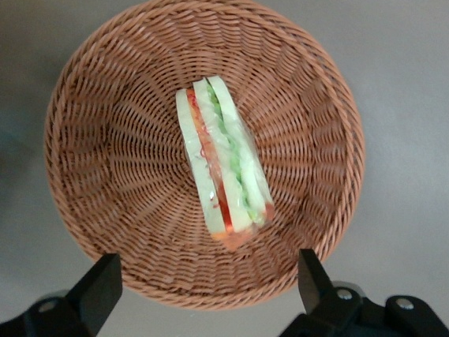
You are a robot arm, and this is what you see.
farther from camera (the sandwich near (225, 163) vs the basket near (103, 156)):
the basket
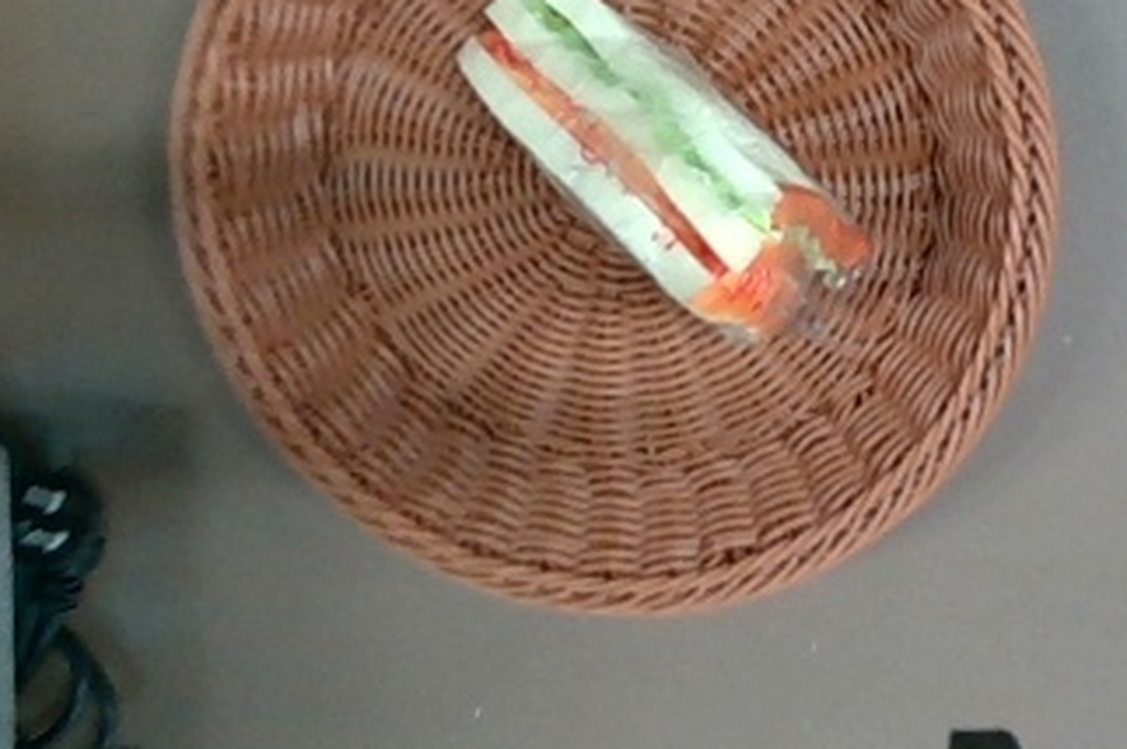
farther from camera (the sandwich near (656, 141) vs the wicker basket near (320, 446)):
the wicker basket
